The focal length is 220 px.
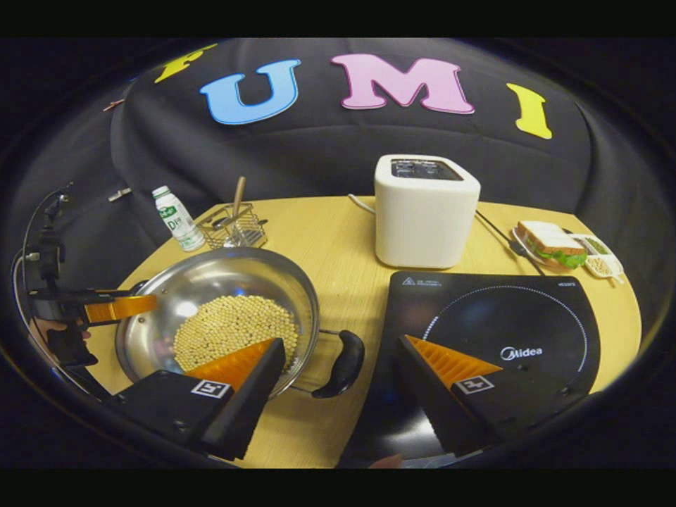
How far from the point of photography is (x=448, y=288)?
0.672 ft

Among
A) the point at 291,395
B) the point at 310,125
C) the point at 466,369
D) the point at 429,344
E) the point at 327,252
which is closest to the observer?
the point at 466,369

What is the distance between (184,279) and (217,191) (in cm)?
57.8

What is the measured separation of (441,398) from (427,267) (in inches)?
9.48

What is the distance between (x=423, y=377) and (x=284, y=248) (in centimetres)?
34.7

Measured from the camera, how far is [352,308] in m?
0.260

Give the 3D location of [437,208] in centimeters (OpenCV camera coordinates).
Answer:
(11.1, -6.0, 21.5)

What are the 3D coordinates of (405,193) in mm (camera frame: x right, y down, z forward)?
(72, -74, 215)

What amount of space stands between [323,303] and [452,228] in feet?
0.649

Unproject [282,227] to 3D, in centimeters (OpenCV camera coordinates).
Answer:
(-12.0, -6.5, 45.5)

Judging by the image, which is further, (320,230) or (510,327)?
(320,230)

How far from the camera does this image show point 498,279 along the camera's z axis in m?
0.198

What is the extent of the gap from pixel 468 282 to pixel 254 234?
37.3 cm

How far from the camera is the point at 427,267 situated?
0.953 feet

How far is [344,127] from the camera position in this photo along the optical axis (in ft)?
1.627

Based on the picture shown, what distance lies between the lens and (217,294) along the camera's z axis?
26.6cm

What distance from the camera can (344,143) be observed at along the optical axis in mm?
534

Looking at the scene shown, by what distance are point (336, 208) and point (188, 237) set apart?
0.354 meters

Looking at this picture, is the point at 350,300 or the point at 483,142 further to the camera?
the point at 483,142

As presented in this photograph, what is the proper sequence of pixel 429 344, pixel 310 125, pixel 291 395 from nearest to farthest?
pixel 429 344
pixel 291 395
pixel 310 125

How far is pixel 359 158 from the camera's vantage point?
563 millimetres

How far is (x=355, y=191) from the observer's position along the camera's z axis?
654mm

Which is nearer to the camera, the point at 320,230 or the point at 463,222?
the point at 463,222
